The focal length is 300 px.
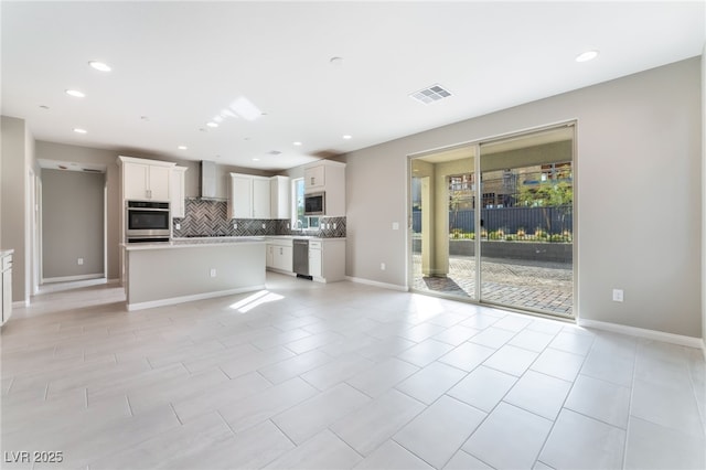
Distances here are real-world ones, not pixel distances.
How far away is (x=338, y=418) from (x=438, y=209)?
15.3ft

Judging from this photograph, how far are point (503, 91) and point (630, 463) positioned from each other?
11.0ft

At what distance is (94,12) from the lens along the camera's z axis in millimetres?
2129

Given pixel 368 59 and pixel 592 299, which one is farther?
pixel 592 299

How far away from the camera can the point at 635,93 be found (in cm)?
304

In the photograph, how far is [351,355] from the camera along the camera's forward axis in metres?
2.63

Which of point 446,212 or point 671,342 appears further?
point 446,212

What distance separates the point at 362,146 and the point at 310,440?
5.08m

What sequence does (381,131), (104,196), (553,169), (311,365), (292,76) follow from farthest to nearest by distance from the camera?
(104,196) → (381,131) → (553,169) → (292,76) → (311,365)

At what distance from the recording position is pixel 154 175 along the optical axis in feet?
19.3

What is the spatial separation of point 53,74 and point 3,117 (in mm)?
2110

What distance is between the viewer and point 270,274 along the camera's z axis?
7.21 meters

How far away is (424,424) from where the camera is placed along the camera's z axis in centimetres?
172

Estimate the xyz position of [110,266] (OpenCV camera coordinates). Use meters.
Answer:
(-4.81, 0.62, 6.02)

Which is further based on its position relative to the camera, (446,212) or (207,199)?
(207,199)

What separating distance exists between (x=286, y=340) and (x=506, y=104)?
3803mm

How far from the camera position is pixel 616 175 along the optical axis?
315 cm

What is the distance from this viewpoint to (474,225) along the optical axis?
440 centimetres

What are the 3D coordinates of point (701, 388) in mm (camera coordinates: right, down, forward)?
(2375, 1050, 2068)

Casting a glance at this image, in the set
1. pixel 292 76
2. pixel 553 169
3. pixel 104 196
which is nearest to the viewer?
pixel 292 76

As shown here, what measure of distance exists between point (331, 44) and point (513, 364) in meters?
3.02

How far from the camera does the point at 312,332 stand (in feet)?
10.5

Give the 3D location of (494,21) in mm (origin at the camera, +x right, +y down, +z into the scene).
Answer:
(1051, -1583, 2248)
